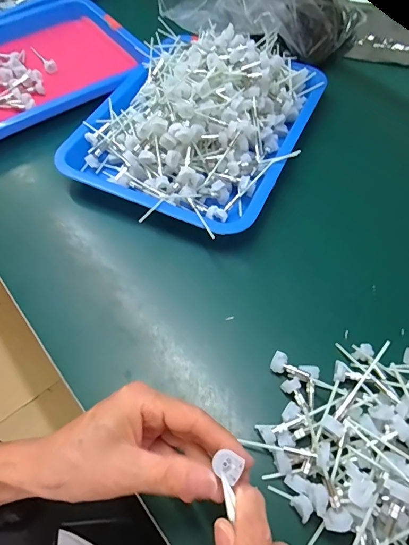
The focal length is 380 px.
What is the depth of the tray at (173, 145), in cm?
49.0
